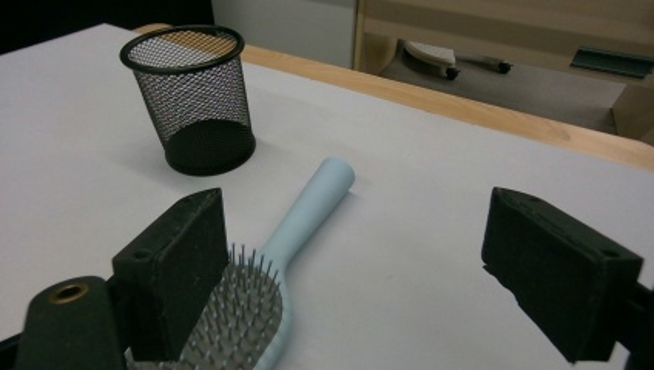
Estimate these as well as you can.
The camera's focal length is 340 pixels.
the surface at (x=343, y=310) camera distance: 20.4 centimeters.
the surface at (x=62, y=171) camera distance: 28.9 centimeters.
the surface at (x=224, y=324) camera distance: 17.9 centimeters.
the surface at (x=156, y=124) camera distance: 26.7 centimeters.
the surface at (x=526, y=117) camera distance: 41.2 centimeters.
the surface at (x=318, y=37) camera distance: 151.1 centimeters.
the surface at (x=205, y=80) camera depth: 23.9 centimeters.
